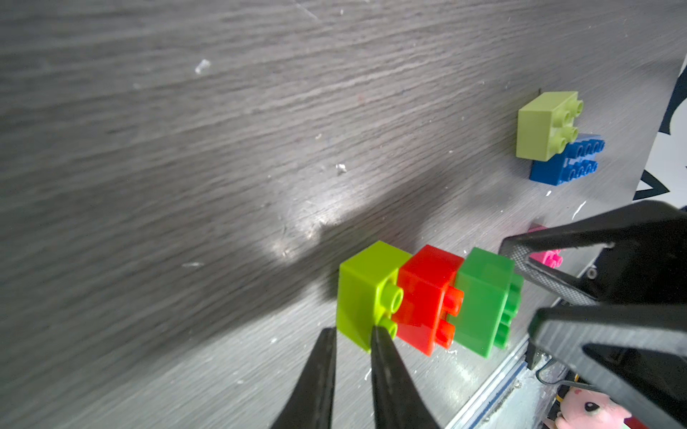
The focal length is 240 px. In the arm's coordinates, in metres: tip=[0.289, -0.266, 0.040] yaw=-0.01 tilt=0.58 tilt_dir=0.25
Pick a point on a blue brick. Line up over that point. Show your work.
Blue brick: at (557, 167)
Going straight down, the gripper lands at: (347, 338)
Error right in the image ≈ 0.177 m
Error up in the image ≈ 0.047 m
Image right, in the arm's axes = (cos(yaw), sin(yaw)) = (cos(-0.01), sin(-0.01)) = (1.000, -0.010)
Image up, in the arm's axes = (-sin(yaw), cos(yaw)) = (0.010, 1.000)
Move = error right × image right + error up × image up = 0.177 × (1.000, -0.010) + 0.047 × (0.010, 1.000) = (0.177, 0.045) m
Target = tip + move = (0.289, -0.266) + (0.177, 0.045) = (0.466, -0.221) m
Length of the move = √(0.177² + 0.045²) = 0.183 m
Lined up before the move (within 0.02 m)? 0.183 ≥ 0.02, so no
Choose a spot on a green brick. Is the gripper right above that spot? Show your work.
Green brick: at (483, 297)
Going straight down, the gripper lands at: (347, 338)
Error right in the image ≈ 0.048 m
Error up in the image ≈ 0.014 m
Image right, in the arm's axes = (cos(yaw), sin(yaw)) = (cos(-0.01), sin(-0.01)) = (1.000, -0.010)
Image up, in the arm's axes = (-sin(yaw), cos(yaw)) = (0.010, 1.000)
Move = error right × image right + error up × image up = 0.048 × (1.000, -0.010) + 0.014 × (0.010, 1.000) = (0.048, 0.014) m
Target = tip + move = (0.289, -0.266) + (0.048, 0.014) = (0.337, -0.252) m
Length of the move = √(0.048² + 0.014²) = 0.050 m
Lined up (within 0.02 m)? 0.050 ≥ 0.02, so no
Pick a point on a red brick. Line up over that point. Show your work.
Red brick: at (427, 293)
Going straight down, the gripper lands at: (347, 338)
Error right in the image ≈ 0.028 m
Error up in the image ≈ 0.017 m
Image right, in the arm's axes = (cos(yaw), sin(yaw)) = (cos(-0.01), sin(-0.01)) = (1.000, -0.010)
Image up, in the arm's axes = (-sin(yaw), cos(yaw)) = (0.010, 1.000)
Move = error right × image right + error up × image up = 0.028 × (1.000, -0.010) + 0.017 × (0.010, 1.000) = (0.028, 0.017) m
Target = tip + move = (0.289, -0.266) + (0.028, 0.017) = (0.317, -0.249) m
Length of the move = √(0.028² + 0.017²) = 0.033 m
Lined up before the move (within 0.02 m)? 0.033 ≥ 0.02, so no
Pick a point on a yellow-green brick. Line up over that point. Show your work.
Yellow-green brick: at (365, 286)
Going straight down, the gripper lands at: (347, 338)
Error right in the image ≈ 0.006 m
Error up in the image ≈ 0.023 m
Image right, in the arm's axes = (cos(yaw), sin(yaw)) = (cos(-0.01), sin(-0.01)) = (1.000, -0.010)
Image up, in the arm's axes = (-sin(yaw), cos(yaw)) = (0.010, 1.000)
Move = error right × image right + error up × image up = 0.006 × (1.000, -0.010) + 0.023 × (0.010, 1.000) = (0.006, 0.023) m
Target = tip + move = (0.289, -0.266) + (0.006, 0.023) = (0.295, -0.243) m
Length of the move = √(0.006² + 0.023²) = 0.024 m
Lined up before the move (within 0.02 m)? 0.024 ≥ 0.02, so no
